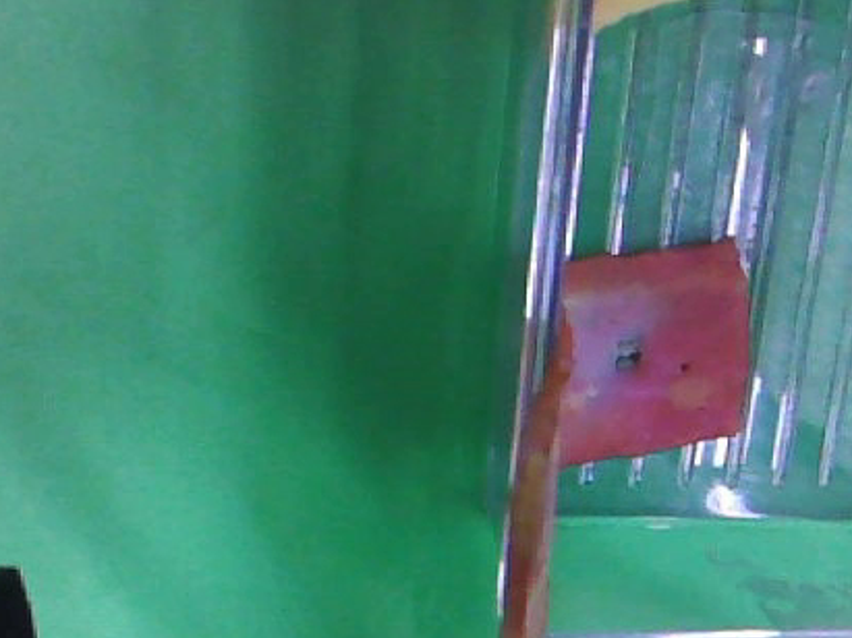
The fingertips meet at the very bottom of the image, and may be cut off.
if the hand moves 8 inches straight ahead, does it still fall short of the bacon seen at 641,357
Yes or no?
No.
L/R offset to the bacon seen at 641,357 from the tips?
Right by 1.6 inches.
